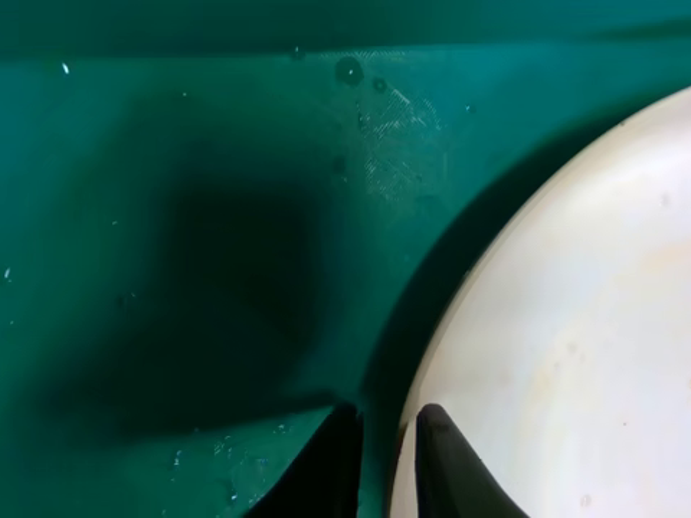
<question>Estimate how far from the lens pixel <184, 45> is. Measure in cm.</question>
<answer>About 9.2 cm.</answer>
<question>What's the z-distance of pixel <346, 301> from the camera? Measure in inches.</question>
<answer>About 4.0 in.</answer>
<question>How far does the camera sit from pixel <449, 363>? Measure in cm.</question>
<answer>About 10.0 cm.</answer>
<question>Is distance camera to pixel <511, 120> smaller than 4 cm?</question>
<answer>No.</answer>
